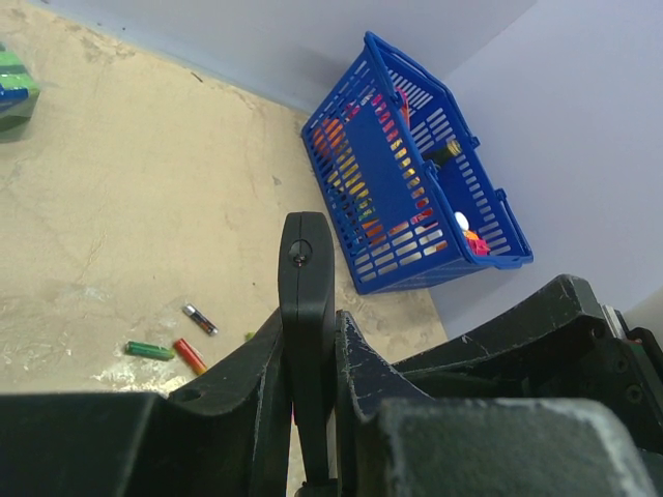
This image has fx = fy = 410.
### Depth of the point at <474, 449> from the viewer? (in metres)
0.030 metres

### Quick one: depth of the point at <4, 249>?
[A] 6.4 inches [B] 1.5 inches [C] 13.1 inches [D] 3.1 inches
C

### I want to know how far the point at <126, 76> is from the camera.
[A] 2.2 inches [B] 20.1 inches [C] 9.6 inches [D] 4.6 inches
B

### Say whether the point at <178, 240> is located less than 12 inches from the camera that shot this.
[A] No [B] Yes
A

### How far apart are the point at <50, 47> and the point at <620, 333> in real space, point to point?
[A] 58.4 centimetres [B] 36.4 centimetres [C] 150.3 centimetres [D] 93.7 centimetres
A

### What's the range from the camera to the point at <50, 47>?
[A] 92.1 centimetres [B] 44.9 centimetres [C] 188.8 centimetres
B

